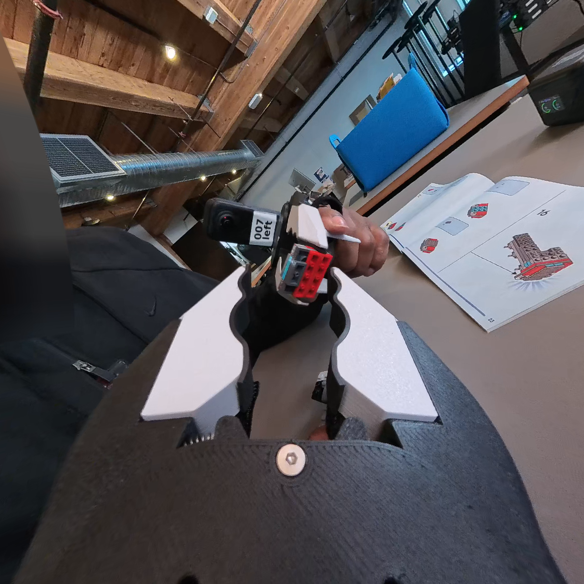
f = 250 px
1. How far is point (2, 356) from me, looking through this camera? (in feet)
0.6 ft
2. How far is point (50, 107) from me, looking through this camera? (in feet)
8.4 ft
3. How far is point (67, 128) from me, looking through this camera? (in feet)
9.4 ft
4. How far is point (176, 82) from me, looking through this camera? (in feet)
11.9 ft
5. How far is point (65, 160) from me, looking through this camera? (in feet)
7.1 ft
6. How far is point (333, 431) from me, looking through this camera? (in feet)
0.6 ft
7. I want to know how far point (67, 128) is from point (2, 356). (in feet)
13.4 ft
